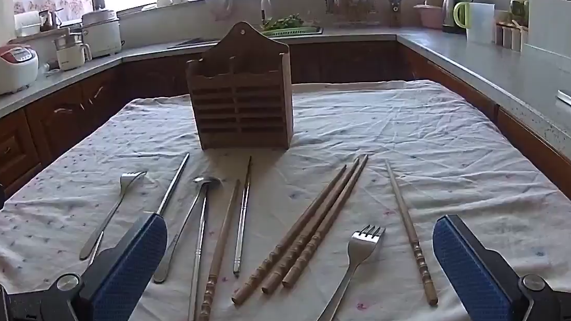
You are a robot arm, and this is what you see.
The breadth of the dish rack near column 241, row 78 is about 6.0 inches.
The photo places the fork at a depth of 10.0 inches.
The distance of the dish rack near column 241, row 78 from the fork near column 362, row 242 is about 11.1 inches.
